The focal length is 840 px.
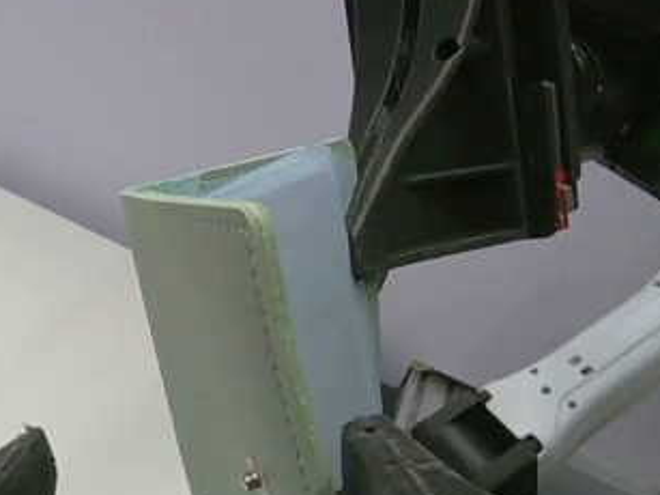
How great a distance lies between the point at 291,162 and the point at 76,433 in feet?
1.49

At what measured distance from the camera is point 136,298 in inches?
31.49

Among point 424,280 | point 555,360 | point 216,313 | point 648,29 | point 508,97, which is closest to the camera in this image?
point 216,313

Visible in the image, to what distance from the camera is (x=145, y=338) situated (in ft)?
2.44

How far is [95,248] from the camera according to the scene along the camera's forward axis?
2.798 ft

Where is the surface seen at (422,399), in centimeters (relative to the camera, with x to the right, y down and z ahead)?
(9.1, 15.2, 84.6)

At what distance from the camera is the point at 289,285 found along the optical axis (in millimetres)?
209

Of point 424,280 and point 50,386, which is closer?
point 50,386

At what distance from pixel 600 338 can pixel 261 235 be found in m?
0.47

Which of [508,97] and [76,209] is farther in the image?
[76,209]

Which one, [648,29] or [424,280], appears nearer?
[648,29]

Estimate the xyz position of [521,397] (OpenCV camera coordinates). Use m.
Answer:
(0.122, 0.097, 0.551)

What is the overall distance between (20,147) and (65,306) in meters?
0.25

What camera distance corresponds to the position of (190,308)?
0.18 meters

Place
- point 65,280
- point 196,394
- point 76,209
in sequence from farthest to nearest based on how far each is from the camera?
point 76,209 > point 65,280 > point 196,394

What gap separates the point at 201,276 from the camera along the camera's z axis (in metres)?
0.17

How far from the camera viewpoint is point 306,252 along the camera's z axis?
21.6 centimetres

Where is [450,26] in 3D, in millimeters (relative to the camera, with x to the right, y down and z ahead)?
(37, -68, 275)

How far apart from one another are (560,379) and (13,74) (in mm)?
637

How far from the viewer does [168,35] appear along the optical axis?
825 mm

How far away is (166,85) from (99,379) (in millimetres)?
322

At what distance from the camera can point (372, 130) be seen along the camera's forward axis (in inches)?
10.55

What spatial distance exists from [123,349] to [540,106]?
51.5cm
